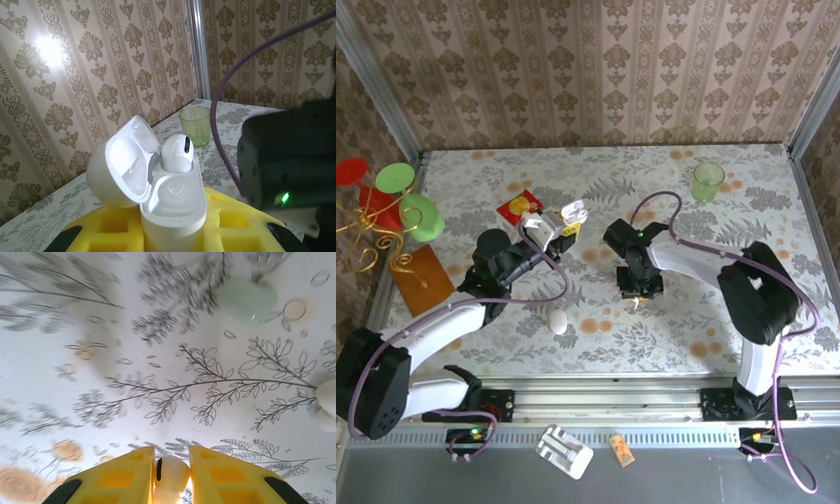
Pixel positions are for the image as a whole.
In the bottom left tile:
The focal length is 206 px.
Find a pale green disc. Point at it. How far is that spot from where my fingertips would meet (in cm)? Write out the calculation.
Where the fingertips would meet: pixel (172, 455), depth ≈ 9.3 cm
Pale green disc: pixel (247, 300), depth ≈ 8.5 cm
Forward = object depth - fingertip depth = 8.5 - 9.3 = -0.8 cm
Right of the fingertips ≈ 3.1 cm
Down from the fingertips ≈ -6.8 cm
Distance = √(forward² + right² + down²) = √((-0.8)² + 3.1² + (-6.8)²) = 7.5 cm
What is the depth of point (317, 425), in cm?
10.9
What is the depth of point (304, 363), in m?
0.10
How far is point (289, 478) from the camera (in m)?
0.13
